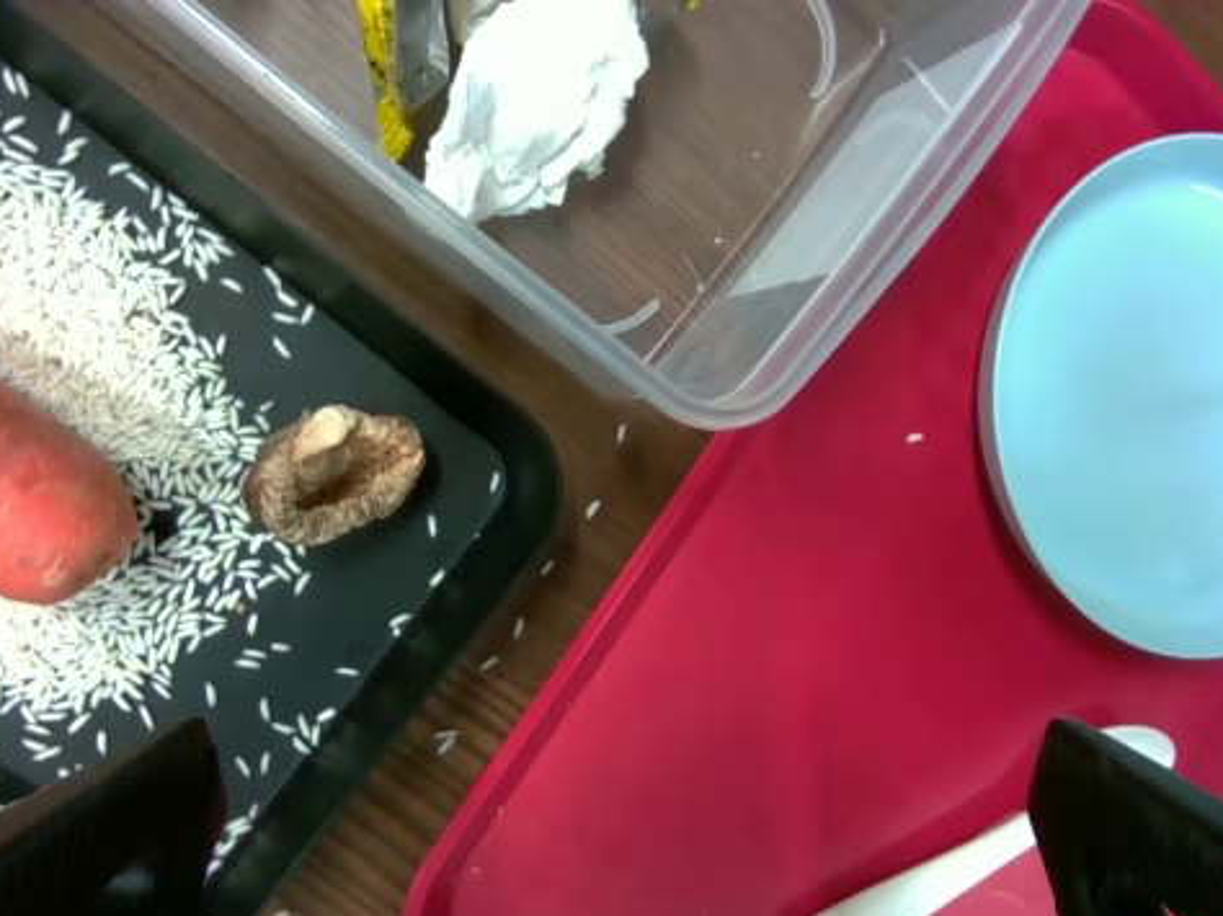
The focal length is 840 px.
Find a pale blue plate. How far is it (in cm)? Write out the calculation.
Pixel: (1195, 372)
Opposite edges: (1197, 135), (1197, 656)
Size in the image = 656 - 135 = 521 px
True size: about 18.9 cm
Distance = focal length * true size / size in the image = 840 * 18.9 / 521 = 30.5 cm
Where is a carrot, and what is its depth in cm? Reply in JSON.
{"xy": [16, 499], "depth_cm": 18.6}
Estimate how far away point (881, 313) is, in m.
0.28
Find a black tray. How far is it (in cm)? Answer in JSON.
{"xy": [383, 370], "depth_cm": 24.3}
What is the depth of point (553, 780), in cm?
25.7
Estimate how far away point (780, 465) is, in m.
0.27
